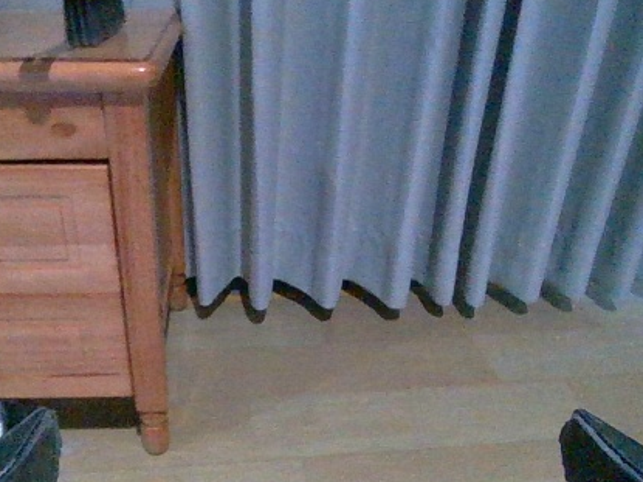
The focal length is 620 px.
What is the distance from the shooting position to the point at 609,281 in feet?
3.491

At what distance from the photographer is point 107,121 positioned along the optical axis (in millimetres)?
586

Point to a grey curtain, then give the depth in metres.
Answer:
(425, 101), 0.899 metres

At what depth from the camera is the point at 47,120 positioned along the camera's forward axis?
0.578m

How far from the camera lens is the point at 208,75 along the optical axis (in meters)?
0.860

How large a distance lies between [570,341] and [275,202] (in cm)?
62.7

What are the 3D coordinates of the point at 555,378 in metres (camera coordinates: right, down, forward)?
(0.397, 0.237, 1.080)

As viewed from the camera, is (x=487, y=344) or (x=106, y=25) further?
(x=487, y=344)

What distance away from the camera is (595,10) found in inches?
34.56

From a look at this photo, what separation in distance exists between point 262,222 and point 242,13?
29.3 cm

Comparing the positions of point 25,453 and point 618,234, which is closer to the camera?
point 25,453

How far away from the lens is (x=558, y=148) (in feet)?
3.101

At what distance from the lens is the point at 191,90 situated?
0.857 metres

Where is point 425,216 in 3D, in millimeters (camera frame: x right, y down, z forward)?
(162, -38, 1010)

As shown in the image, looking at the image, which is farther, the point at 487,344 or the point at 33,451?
the point at 487,344

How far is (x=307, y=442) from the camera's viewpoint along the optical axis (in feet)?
2.950

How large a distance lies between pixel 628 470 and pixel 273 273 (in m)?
0.915

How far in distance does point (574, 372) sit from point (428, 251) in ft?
1.110
